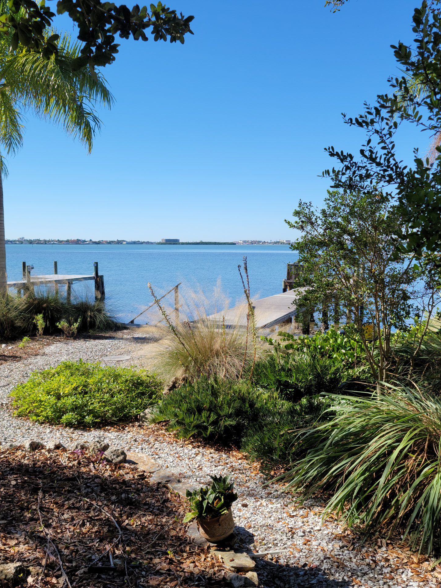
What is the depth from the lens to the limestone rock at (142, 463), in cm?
342.2
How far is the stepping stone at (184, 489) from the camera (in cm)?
299.2
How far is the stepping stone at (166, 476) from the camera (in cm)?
314.0
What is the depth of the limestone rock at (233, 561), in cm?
220.1
